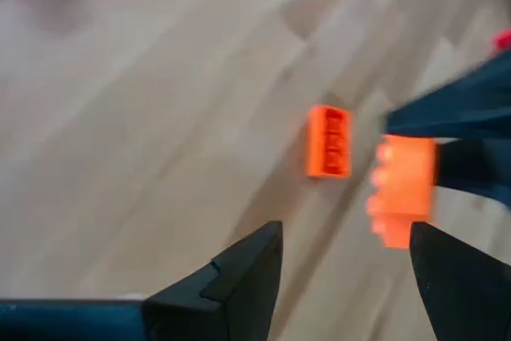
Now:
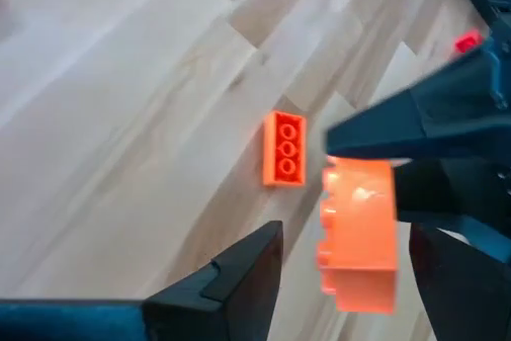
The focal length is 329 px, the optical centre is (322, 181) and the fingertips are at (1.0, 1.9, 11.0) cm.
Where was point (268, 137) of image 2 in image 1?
[313, 130]
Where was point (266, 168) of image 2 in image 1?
[311, 161]
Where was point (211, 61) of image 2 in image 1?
[261, 54]
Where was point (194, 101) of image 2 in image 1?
[245, 94]
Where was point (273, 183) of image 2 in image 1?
[318, 175]
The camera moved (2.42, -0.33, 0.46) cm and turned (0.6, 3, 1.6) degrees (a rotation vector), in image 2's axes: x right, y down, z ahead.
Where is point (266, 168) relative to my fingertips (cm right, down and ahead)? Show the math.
Match in image 1: (311, 161)
Lens distortion: small
With the camera's turn undone = (311, 161) rotated by (-0.6, -3, -1.6) degrees = (293, 165)
Shift in x = 293 - 266 = 27 px
Pixels from centre = 293 - 322 = -29 px
Depth = (focal length · move right - pixels from centre · move ahead) / shift = (329 · 2.42 - (-29) · 0.46) / 27 = (796.18 - (-13.34)) / 27 = 809.52 / 27 = 30.0 cm
Right of the camera = (x - centre x) · depth / focal length = (266 - 322) · 30.0 / 329 = -5.1 cm
Down from the camera = (y - centre y) · depth / focal length = (168 - 181) · 30.0 / 329 = -1.2 cm
Offset = (right, down, depth) - fingertips = (-5.1, -1.2, 30.0) - (1.0, 1.9, 11.0) = (-6.1, -3.1, 19.0) cm
Is that point where the fingertips would close? no
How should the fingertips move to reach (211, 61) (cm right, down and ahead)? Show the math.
Match in image 1: (261, 54)
Lens distortion: small
With the camera's turn undone = (261, 54) rotated by (-0.6, -3, -1.6) degrees = (240, 59)
Shift in x = 240 - 211 = 29 px
Pixels from centre = 240 - 322 = -82 px
Depth = (focal length · move right - pixels from centre · move ahead) / shift = (329 · 2.42 - (-82) · 0.46) / 29 = (796.18 - (-37.72)) / 29 = 833.9 / 29 = 28.8 cm
Right of the camera = (x - centre x) · depth / focal length = (211 - 322) · 28.8 / 329 = -9.7 cm
Down from the camera = (y - centre y) · depth / focal length = (61 - 181) · 28.8 / 329 = -10.5 cm
Offset = (right, down, depth) - fingertips = (-9.7, -10.5, 28.8) - (1.0, 1.9, 11.0) = (-10.7, -12.4, 17.8) cm
Is that point where the fingertips would close? no
